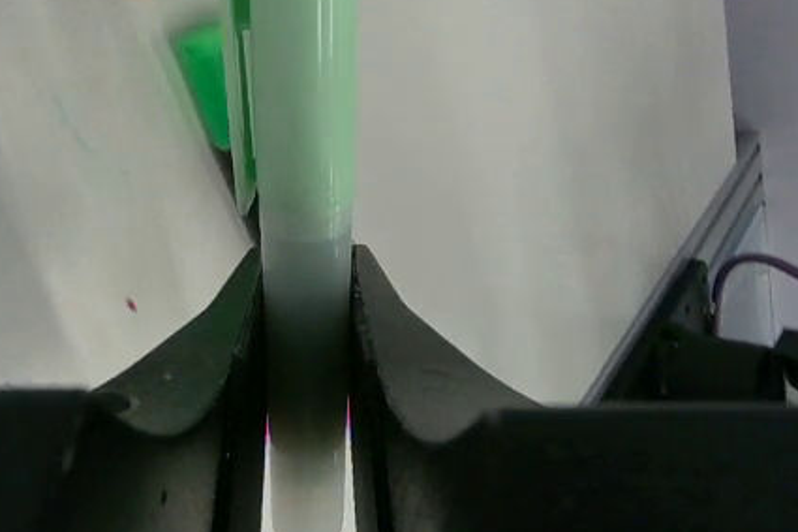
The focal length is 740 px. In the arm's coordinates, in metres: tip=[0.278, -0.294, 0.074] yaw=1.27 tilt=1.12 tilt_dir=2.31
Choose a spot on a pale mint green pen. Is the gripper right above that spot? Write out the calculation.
Pale mint green pen: at (288, 46)
Spot straight below the gripper: (128, 244)
Gap right in the image ≈ -0.040 m (as if seen from straight overhead; perspective puts the point's pixel right of the landing spot)
Gap up in the image ≈ 0.035 m
Image right, in the arm's axes = (cos(yaw), sin(yaw)) = (cos(1.27), sin(1.27)) = (0.296, 0.955)
Image up, in the arm's axes = (-sin(yaw), cos(yaw)) = (-0.955, 0.296)
Move = gap right * image right + gap up * image up = -0.040 * (0.296, 0.955) + 0.035 * (-0.955, 0.296) = (-0.045, -0.028) m
New position = tip + move = (0.278, -0.294) + (-0.045, -0.028) = (0.233, -0.322) m
Length of the move = sqrt((-0.045)^2 + (-0.028)^2) = 0.053 m
Lined up (within 0.02 m)? 0.053 >= 0.02, so no
